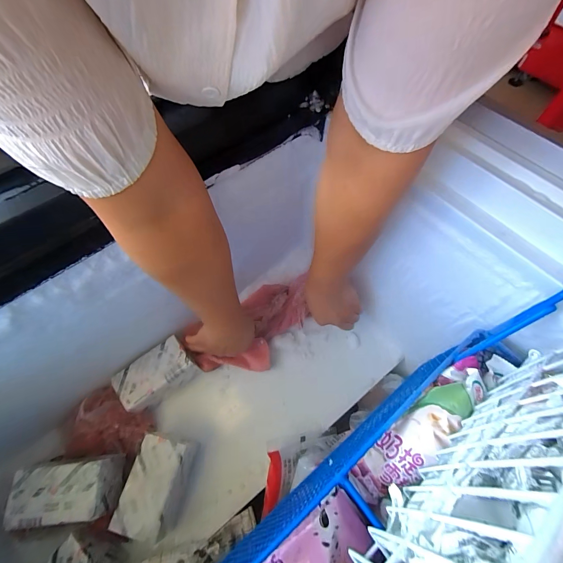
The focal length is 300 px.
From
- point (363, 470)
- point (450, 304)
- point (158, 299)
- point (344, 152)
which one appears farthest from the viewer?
point (158, 299)

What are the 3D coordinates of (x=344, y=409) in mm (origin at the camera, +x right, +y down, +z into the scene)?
(107, 219, 508)

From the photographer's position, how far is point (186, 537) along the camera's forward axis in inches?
16.92

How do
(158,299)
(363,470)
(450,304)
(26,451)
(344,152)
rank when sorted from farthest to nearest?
(26,451) > (158,299) > (450,304) > (363,470) > (344,152)

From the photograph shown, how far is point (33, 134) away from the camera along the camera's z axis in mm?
151

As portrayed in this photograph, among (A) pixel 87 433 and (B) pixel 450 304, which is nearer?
(B) pixel 450 304

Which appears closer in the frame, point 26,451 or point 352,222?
point 352,222

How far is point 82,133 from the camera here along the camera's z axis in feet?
0.51

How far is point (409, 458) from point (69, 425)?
49.7 centimetres

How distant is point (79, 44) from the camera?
14.2cm

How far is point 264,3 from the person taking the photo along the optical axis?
14.8cm

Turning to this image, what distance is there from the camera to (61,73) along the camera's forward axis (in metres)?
0.14

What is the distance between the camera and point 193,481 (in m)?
0.46

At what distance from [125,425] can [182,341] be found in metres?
0.15

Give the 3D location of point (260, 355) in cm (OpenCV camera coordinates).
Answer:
(-3.7, 12.9, 52.0)

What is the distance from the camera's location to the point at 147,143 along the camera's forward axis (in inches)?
7.21

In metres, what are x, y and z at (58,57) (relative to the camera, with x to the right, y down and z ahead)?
(-0.101, -0.101, 0.136)

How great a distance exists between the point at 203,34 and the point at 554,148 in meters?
0.26

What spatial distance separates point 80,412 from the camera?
1.456ft

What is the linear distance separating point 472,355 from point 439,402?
0.06m

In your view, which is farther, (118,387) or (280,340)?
(280,340)

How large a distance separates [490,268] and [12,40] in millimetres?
355

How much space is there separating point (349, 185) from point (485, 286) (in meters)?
0.18
